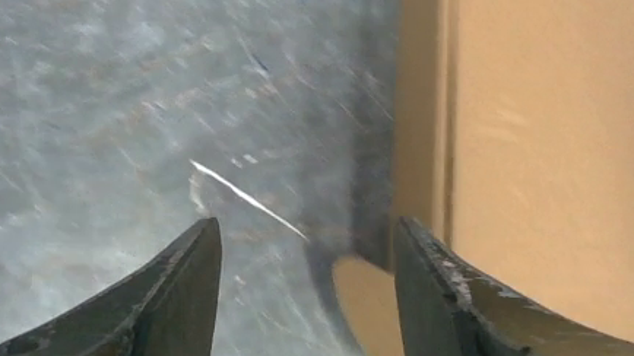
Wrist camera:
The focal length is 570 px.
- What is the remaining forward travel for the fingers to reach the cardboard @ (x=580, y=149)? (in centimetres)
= 8.2
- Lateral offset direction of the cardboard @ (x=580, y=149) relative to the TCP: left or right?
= right
